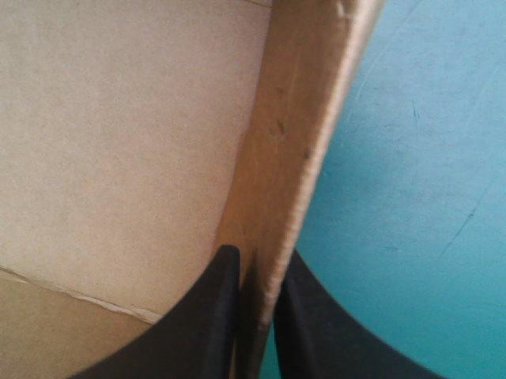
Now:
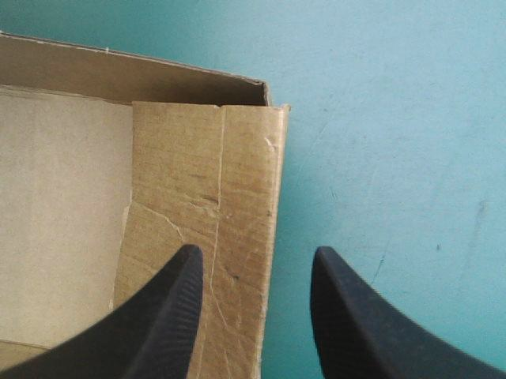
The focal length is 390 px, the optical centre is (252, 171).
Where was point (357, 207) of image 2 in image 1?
[449, 135]
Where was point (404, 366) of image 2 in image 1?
on the gripper
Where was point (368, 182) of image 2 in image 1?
[474, 99]
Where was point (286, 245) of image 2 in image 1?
[333, 181]
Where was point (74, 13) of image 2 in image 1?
out of view
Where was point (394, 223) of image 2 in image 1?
[500, 164]
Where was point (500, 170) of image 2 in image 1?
out of view
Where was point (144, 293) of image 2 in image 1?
on the gripper
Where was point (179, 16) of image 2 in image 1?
out of view
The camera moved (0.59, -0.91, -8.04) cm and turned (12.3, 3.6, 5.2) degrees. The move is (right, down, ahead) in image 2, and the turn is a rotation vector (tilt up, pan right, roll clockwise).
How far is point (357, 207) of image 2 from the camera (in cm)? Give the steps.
Same point in image 1: (449, 135)
Lens distortion: small
With the camera's turn undone = (449, 135) rotated by (-12.3, -3.6, -5.2) degrees = (419, 203)
Shift in x = 419 - 357 = 62 px
Pixels from centre = 419 - 252 = 167 px
Depth = (focal length * move right - pixels from centre * move ahead) / shift = (390 * 0.59 - 167 * (-8.04)) / 62 = (230.1 - (-1342.68)) / 62 = 1572.78 / 62 = 25.4 cm
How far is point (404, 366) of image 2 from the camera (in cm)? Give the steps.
Same point in image 1: it moves with the camera, so can't triangulate
Depth: about 6.3 cm
